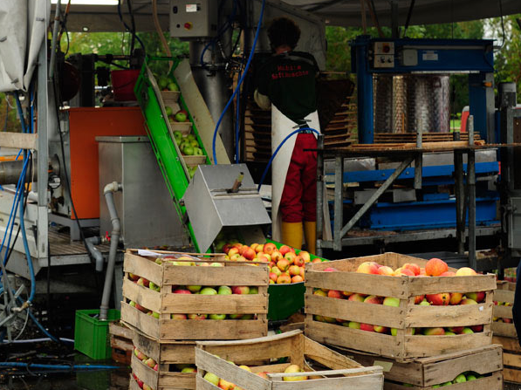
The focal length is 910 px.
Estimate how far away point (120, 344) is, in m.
7.359
